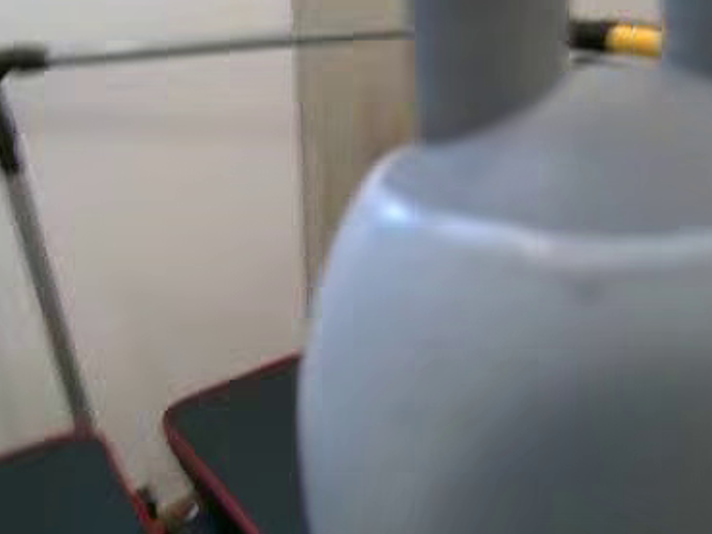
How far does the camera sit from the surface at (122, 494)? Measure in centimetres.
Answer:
69.7
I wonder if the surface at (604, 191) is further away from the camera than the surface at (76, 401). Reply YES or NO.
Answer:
NO
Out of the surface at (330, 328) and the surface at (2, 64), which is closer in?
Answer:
surface at (330, 328)
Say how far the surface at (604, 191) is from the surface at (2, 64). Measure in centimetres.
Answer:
85.3
